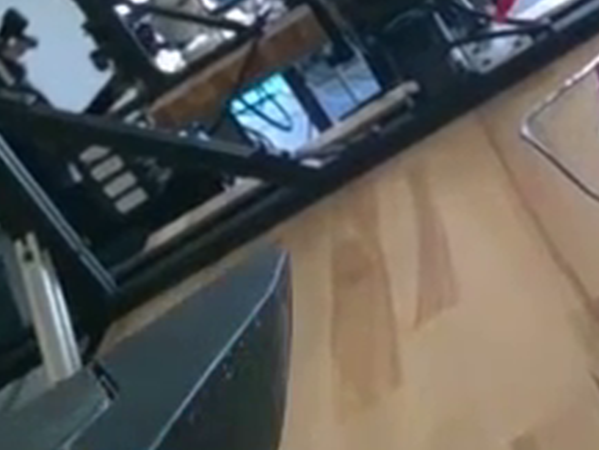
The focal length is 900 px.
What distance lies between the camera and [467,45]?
778 millimetres

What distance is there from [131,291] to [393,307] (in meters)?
0.342

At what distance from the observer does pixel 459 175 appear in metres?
0.645

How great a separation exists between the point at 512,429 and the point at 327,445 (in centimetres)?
10.8

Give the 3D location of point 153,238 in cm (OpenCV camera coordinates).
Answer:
(-14.2, 1.2, 91.8)

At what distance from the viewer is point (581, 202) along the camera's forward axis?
50.5cm

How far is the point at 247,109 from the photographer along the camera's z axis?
1820 mm

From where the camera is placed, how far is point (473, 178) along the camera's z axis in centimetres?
62.6

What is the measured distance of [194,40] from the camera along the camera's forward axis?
2134 millimetres

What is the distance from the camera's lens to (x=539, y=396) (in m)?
0.392

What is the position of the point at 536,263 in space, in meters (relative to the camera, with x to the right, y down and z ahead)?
(0.129, 0.021, 0.481)

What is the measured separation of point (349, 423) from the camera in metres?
0.465

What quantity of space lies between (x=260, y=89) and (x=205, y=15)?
0.353 metres

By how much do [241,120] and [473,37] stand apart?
1.099 meters

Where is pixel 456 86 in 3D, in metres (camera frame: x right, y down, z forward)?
(0.133, -0.116, 0.746)

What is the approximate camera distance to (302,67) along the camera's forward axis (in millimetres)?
1779
